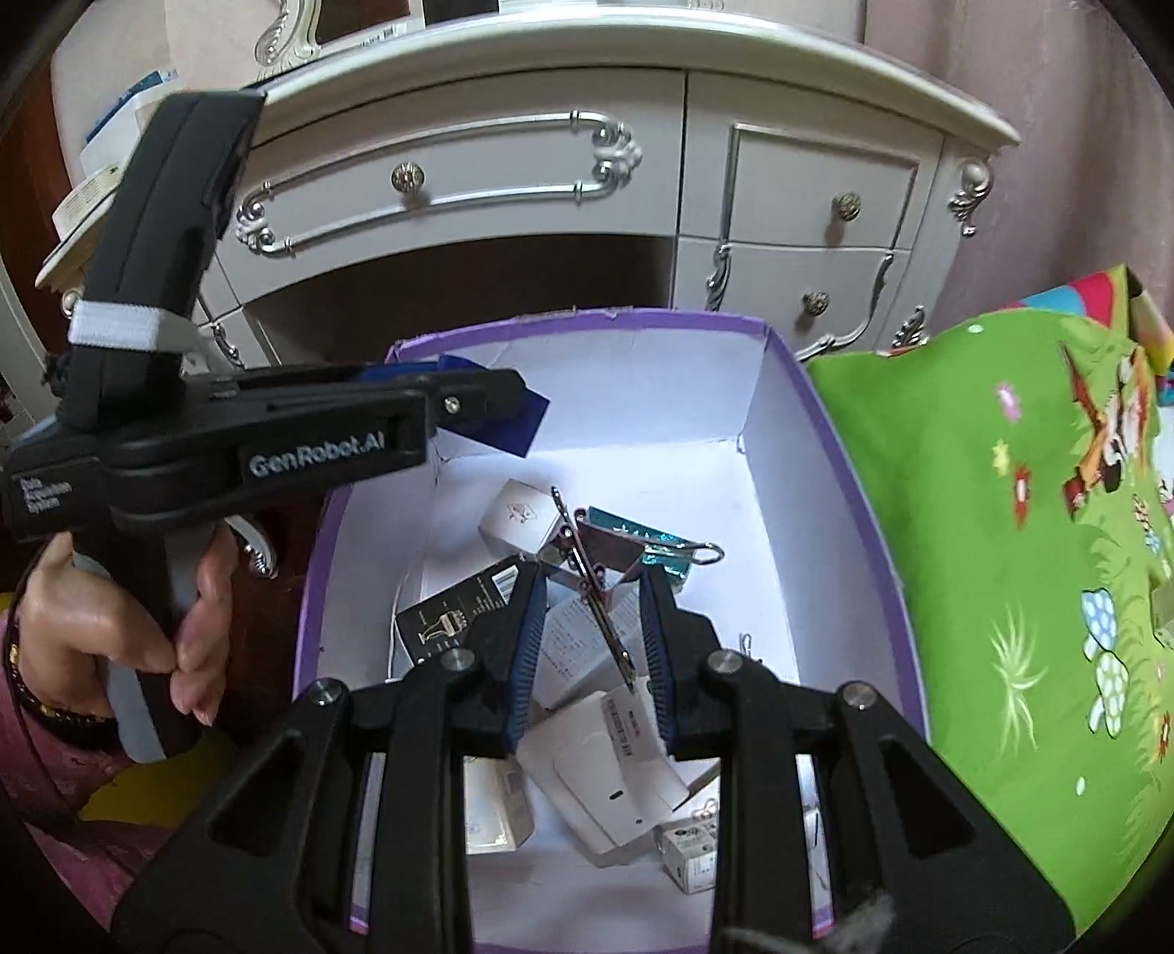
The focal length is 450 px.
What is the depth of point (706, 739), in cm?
6.3
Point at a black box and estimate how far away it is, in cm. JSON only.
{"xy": [447, 624], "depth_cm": 22.5}
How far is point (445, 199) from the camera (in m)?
0.328
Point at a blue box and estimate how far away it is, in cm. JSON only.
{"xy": [524, 425], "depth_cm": 18.2}
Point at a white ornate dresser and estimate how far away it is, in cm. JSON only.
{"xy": [513, 176], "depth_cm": 31.7}
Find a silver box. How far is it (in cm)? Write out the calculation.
Pixel: (517, 514)
Edges: (502, 550), (542, 490)
Size in pixels = √((542 - 502)² + (550 - 490)²) = 72 px
True size ≈ 4.3 cm
Depth = focal length · true size / size in pixels = 450 · 4.3 / 72 = 26.9 cm
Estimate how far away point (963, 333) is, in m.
0.193
